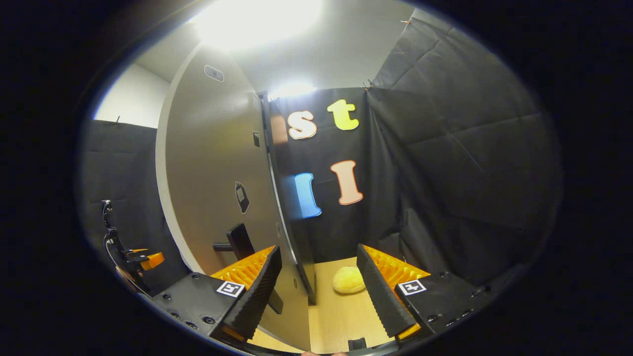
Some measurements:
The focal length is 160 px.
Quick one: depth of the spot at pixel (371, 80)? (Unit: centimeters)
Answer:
Its depth is about 98.2cm.
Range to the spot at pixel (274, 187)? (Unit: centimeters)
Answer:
40.5cm or so.
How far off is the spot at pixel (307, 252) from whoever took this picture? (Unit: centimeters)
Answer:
It's 60.6cm away.
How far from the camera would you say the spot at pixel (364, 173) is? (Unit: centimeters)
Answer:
Roughly 98.2cm.
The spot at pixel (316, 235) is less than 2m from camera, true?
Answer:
yes
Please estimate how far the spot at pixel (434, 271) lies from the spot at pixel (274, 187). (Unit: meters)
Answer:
Just about 0.962m.
